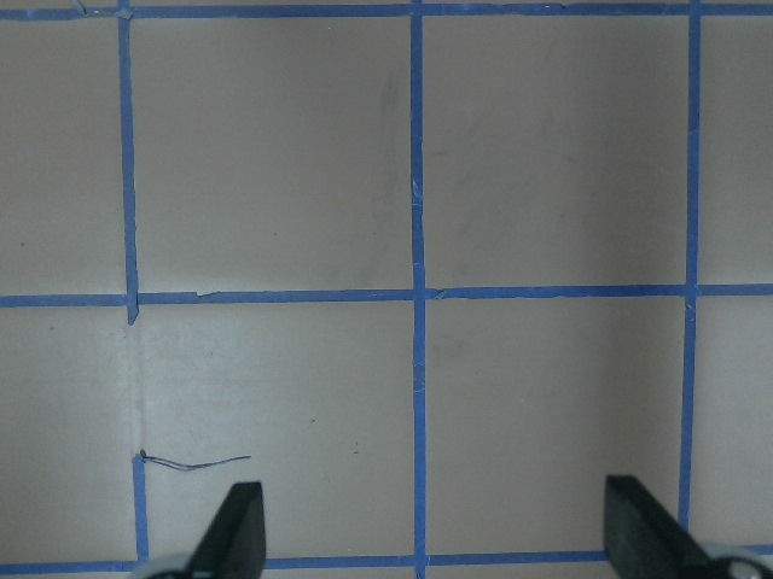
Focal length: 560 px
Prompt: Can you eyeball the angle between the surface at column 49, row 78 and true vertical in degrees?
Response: 90

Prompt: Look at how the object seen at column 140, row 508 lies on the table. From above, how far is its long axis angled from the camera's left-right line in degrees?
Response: 89

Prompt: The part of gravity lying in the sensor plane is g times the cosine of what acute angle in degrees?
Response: 86

